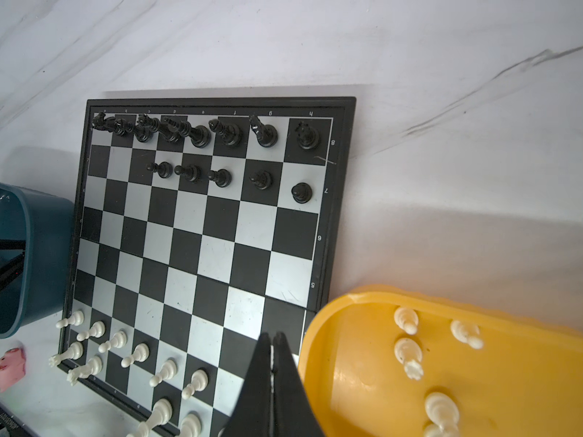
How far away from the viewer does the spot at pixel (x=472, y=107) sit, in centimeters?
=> 18.5 centimeters
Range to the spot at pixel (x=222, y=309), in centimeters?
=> 22.2 centimeters
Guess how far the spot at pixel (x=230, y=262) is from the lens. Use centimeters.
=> 21.9 centimeters
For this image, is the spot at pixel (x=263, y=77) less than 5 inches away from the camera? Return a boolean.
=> False
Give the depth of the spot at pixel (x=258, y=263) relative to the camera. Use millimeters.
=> 212 millimeters
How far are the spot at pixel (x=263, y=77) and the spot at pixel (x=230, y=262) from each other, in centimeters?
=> 16.8 centimeters
